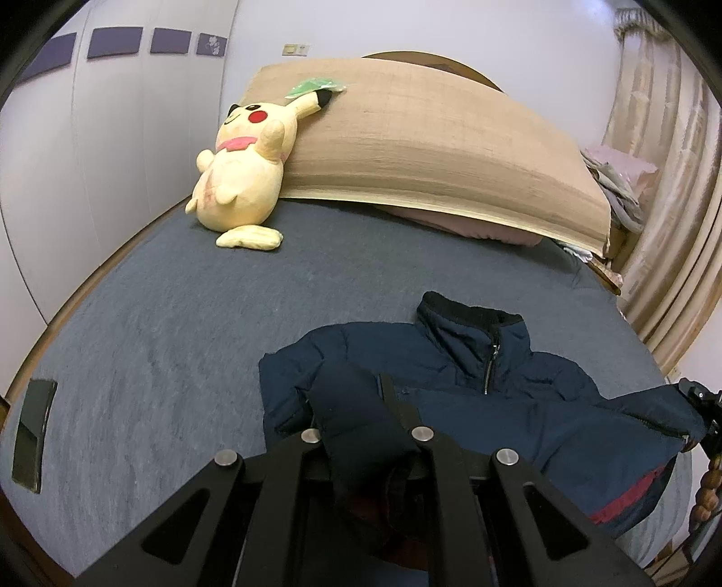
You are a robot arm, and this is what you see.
How far is the surface at <242, 170> from the surface at <566, 263>?
(1) 1.598 m (2) 2.490 m (3) 3.880 m (4) 1.026 m
4
Tell me which of the surface at <397, 491> and the surface at <242, 170> sits nearer to the lens.
(1) the surface at <397, 491> (2) the surface at <242, 170>
1
The surface at <566, 263> — depth?
(1) 0.480 m (2) 1.277 m (3) 0.782 m
3
Can you measure the surface at <513, 138> to the surface at <397, 491>?
(1) 2.834 m (2) 1.485 m (3) 0.407 m (4) 0.778 m
4
